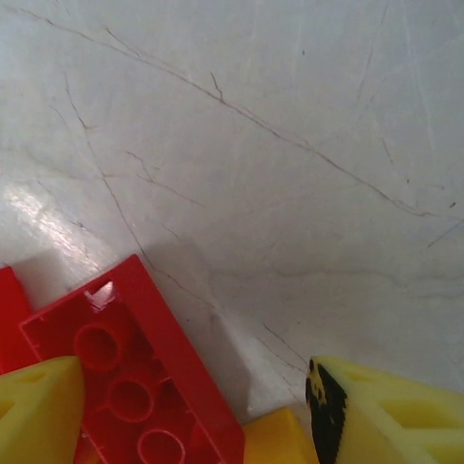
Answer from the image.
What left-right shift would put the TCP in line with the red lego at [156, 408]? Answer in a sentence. Relative to the jaws, the side-to-side position of the red lego at [156, 408] is 1.0 cm to the left.
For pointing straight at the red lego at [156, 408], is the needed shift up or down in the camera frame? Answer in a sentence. For pointing at the red lego at [156, 408], the required shift in the wrist image is down.
